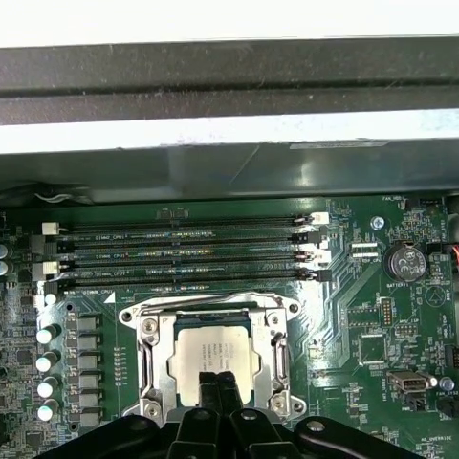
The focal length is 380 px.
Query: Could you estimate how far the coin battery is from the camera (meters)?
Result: Seen from the camera, the coin battery lies at a depth of 0.213 meters.
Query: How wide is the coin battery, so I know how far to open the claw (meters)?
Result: For the coin battery, the width is 0.023 meters.
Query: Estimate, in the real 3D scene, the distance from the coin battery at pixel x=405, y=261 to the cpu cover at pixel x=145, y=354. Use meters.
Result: The coin battery and the cpu cover are 0.155 meters apart.
